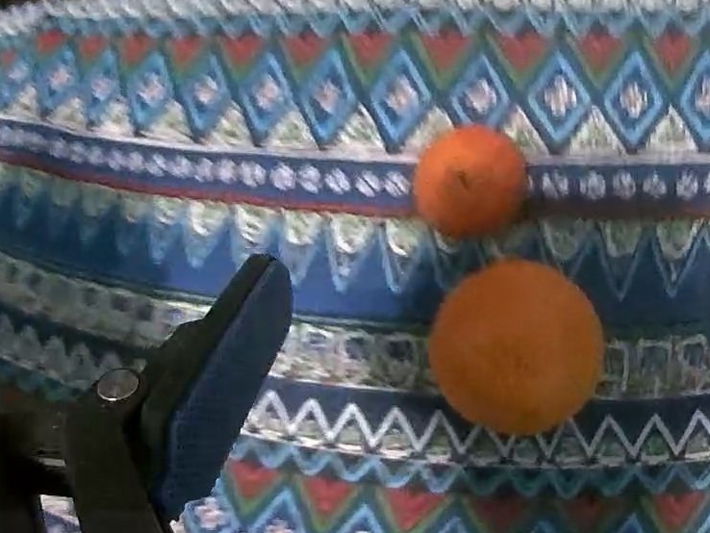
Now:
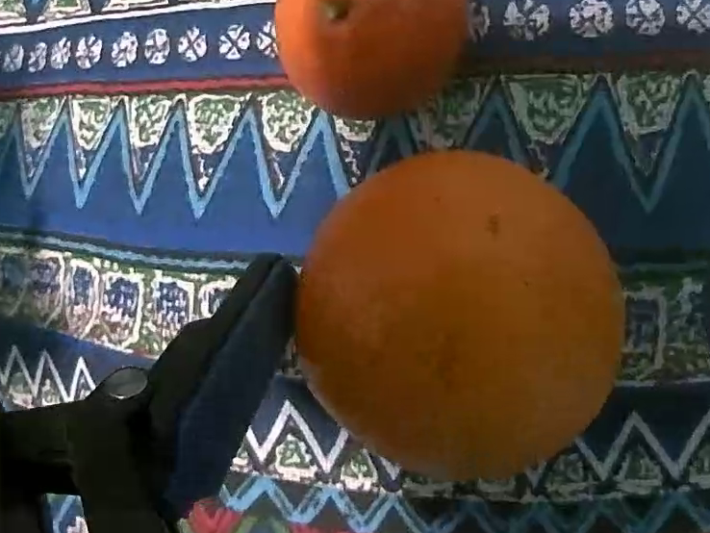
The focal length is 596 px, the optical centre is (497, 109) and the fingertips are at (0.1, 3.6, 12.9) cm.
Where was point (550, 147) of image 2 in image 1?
[565, 261]
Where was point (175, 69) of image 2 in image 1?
[325, 196]
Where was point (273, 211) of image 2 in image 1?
[394, 291]
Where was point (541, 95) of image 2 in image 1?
[561, 231]
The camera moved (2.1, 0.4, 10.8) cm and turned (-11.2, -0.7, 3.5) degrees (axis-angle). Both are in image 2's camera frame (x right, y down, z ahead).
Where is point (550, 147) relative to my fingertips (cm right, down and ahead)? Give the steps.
In image 1: (565, 261)
Lens distortion: small
Without the rotation = (565, 261) rotated by (11.2, 0.7, -3.5) degrees = (576, 137)
Parallax in x = 576 - 550 = 26 px
Pixels from centre = 576 - 497 = 79 px
Depth = (focal length · move right - pixels from centre · move ahead) / parallax = (596 · 2.1 - 79 · 10.8) / 26 = (1251.6 - 853.2) / 26 = 398.4 / 26 = 15.3 cm
Right of the camera = (x - centre x) · depth / focal length = (550 - 497) · 15.3 / 596 = 1.4 cm
Down from the camera = (y - centre y) · depth / focal length = (147 - 109) · 15.3 / 596 = 1.0 cm
From the fingertips = (right, down, depth) - fingertips = (1.4, 1.0, 15.3) - (0.1, 3.6, 12.9) = (1.3, -2.6, 2.4) cm
Between the fingers? no
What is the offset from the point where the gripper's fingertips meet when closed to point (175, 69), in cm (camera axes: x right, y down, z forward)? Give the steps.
In image 1: (325, 196)
Lens distortion: too large to triangulate
Depth ≈ 15.9 cm
Right of the camera ≈ -9.6 cm
Down from the camera ≈ -1.2 cm
From the fingertips = (right, down, depth) - fingertips = (-9.6, -1.2, 15.9) - (0.1, 3.6, 12.9) = (-9.7, -4.8, 3.0) cm
Between the fingers? no
